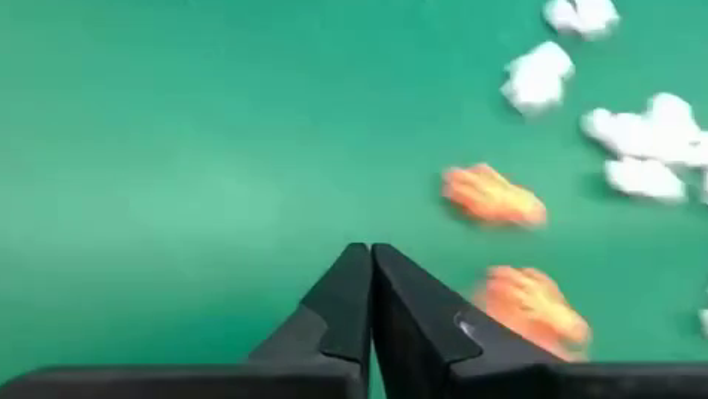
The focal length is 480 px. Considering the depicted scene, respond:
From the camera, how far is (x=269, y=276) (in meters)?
0.15

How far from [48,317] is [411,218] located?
112mm

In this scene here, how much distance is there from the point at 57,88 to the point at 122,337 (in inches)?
2.89

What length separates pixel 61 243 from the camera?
0.13 m

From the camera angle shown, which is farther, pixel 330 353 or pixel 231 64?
pixel 231 64

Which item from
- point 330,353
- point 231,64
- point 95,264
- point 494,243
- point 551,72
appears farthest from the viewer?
point 551,72

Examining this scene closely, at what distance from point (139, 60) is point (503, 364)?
13.3 cm

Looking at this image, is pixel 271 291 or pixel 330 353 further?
pixel 271 291

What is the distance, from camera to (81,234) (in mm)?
129

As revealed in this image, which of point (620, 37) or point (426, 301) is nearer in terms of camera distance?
point (426, 301)

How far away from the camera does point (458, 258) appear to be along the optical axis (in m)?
0.17

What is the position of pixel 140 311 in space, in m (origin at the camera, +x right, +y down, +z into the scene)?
(-0.060, 0.031, 0.132)

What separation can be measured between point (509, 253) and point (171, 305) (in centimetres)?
11.6

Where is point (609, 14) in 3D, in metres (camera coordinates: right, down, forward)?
(0.113, -0.082, 0.217)

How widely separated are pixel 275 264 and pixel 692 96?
0.676ft

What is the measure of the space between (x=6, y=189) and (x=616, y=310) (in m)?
0.21

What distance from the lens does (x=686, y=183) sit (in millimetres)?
215

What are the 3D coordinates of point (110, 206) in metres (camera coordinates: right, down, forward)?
(-0.069, 0.002, 0.133)

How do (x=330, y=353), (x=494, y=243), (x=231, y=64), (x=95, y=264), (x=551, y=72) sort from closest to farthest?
(x=330, y=353) → (x=95, y=264) → (x=231, y=64) → (x=494, y=243) → (x=551, y=72)

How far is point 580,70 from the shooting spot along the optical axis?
206 mm

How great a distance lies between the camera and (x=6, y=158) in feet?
0.41

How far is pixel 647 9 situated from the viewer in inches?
8.91

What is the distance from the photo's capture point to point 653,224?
0.20 meters
